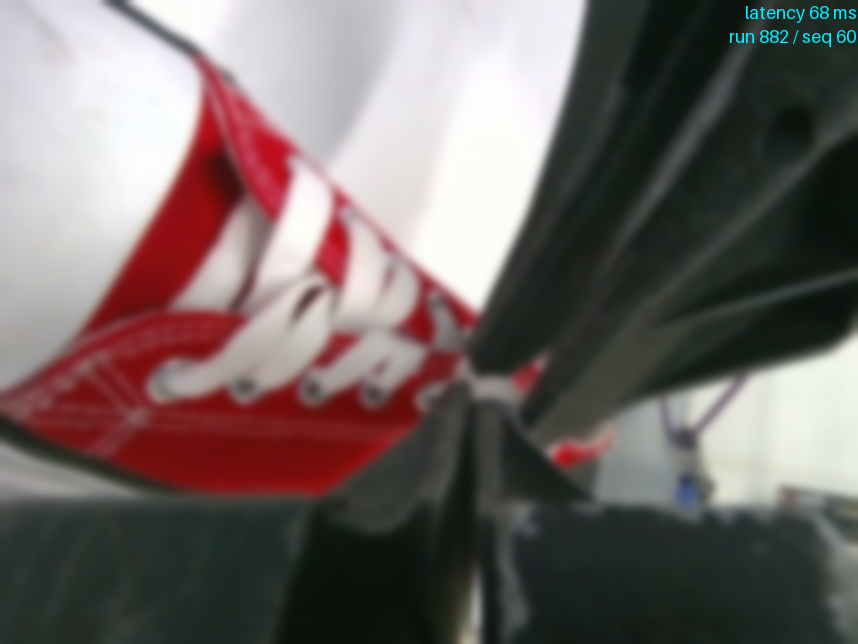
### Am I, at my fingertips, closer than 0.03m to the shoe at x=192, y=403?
No

